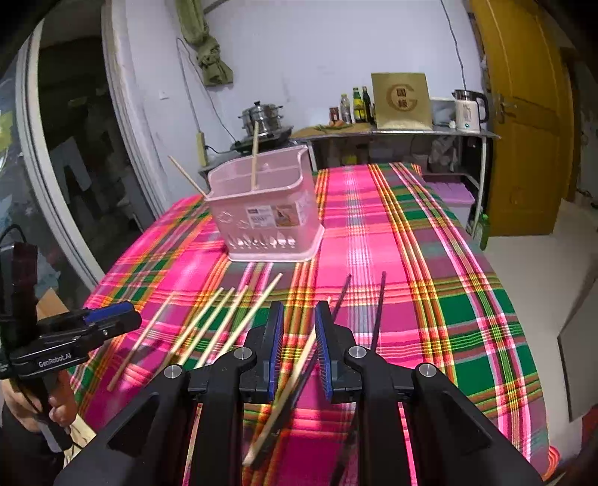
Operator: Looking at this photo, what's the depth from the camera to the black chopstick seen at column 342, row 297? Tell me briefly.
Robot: The depth is 252mm.
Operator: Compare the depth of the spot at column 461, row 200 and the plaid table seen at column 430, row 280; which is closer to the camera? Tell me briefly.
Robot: The plaid table seen at column 430, row 280 is closest.
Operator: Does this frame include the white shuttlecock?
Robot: nope
